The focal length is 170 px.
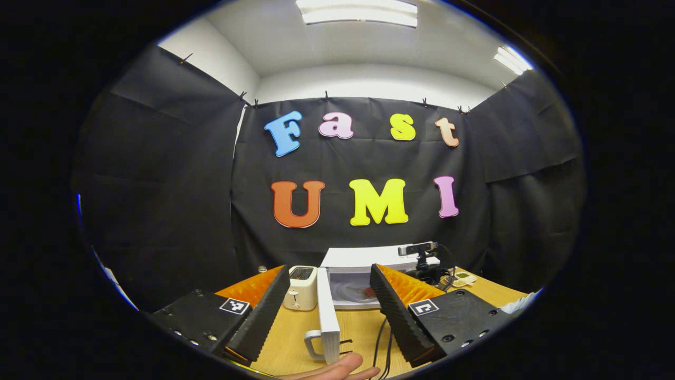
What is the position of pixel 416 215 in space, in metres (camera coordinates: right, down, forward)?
(0.457, 0.149, 0.858)

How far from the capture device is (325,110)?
3.286ft

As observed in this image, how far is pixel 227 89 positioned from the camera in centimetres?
74.6

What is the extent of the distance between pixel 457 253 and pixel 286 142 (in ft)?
4.323

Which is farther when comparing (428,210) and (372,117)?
(372,117)

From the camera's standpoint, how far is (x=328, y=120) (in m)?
0.985

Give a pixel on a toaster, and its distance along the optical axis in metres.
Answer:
[301,287], 0.456 metres

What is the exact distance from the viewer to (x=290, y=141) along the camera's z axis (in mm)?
957

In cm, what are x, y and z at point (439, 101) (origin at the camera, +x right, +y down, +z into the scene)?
(93.7, -93.2, 109.1)

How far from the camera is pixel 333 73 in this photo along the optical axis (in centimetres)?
154.2

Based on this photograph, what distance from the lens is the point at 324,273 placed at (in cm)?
42.4

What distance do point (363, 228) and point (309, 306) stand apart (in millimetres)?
524

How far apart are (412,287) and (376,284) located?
0.038 metres

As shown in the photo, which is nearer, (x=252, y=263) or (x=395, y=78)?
(x=252, y=263)

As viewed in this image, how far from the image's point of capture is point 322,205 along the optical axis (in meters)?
0.881

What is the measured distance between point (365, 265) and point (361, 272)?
1.03 inches

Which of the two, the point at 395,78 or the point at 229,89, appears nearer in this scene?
the point at 229,89

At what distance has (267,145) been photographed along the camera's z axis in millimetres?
947
